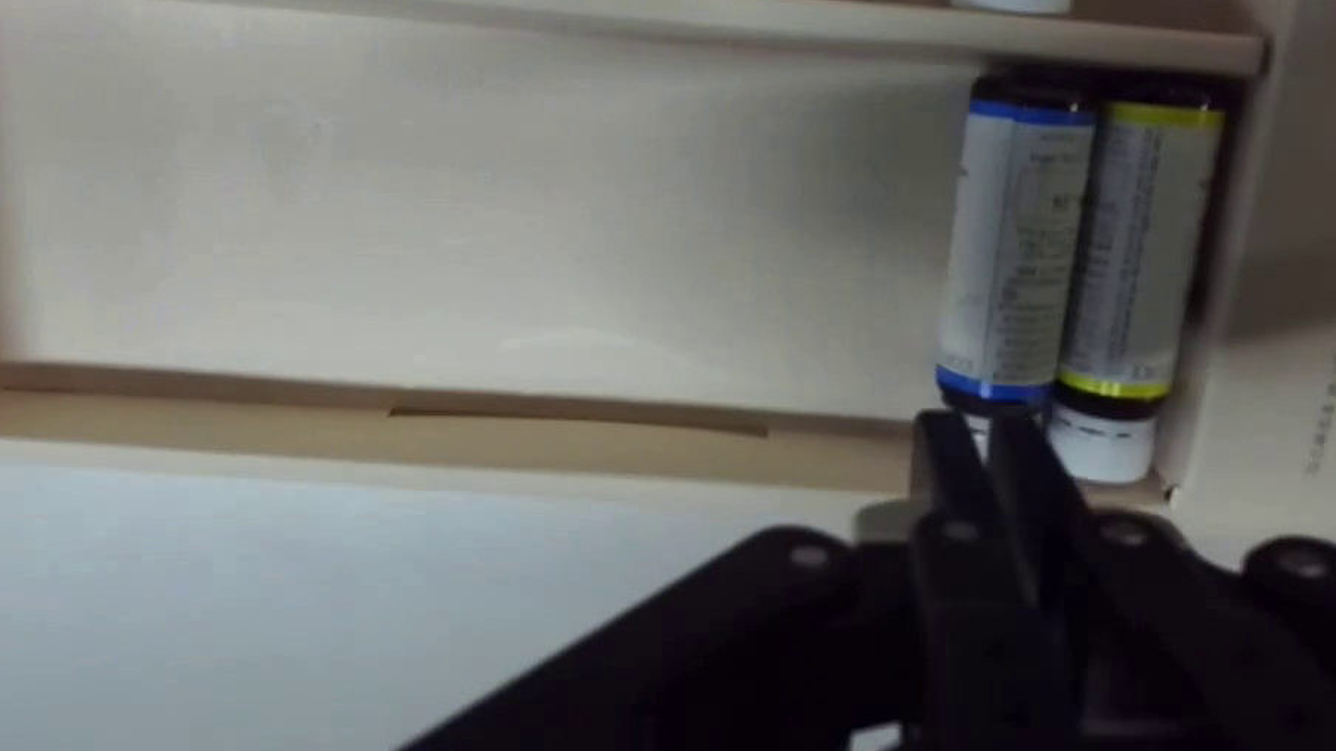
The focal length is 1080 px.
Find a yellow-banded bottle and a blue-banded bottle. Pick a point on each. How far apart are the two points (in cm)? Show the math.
Yellow-banded bottle: pixel (1140, 250), depth ~ 20.1 cm
Blue-banded bottle: pixel (1017, 243), depth ~ 19.7 cm
Offset across the image ~ 2.3 cm
Depth offset = 20.1 - 19.7 = 0.4 cm
Total distance = sqrt(offset across the image**2 + depth offset**2) = sqrt(2.3**2 + 0.4**2) = 2.3 cm
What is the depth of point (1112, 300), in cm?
20.5
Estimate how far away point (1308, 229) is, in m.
0.200
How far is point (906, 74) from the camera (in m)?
0.209
